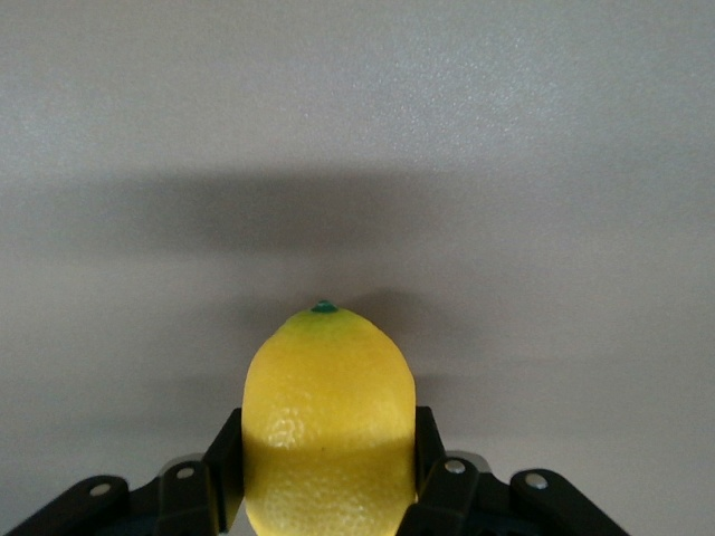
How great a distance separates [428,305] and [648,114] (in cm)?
10.3

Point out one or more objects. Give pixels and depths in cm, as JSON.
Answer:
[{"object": "lemon", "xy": [326, 419], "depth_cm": 12.7}]

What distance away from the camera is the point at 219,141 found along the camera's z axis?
156mm

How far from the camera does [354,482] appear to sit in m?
0.124

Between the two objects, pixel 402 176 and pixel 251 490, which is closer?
pixel 251 490

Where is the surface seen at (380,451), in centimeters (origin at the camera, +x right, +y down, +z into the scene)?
(0.6, 5.4, 12.8)

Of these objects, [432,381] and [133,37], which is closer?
[133,37]

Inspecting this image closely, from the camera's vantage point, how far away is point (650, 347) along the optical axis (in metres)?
0.173

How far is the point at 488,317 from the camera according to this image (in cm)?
17.1

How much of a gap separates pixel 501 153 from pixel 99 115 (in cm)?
14.5

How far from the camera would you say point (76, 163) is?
0.521 feet

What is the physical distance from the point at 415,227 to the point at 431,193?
0.014 metres

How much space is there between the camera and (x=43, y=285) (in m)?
0.172

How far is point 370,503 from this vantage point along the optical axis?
12.5 centimetres

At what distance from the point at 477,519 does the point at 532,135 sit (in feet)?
0.405

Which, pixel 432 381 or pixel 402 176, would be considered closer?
pixel 402 176

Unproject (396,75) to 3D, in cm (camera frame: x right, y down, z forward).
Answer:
(1.2, -6.7, 14.9)

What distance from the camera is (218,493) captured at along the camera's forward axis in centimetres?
11.9
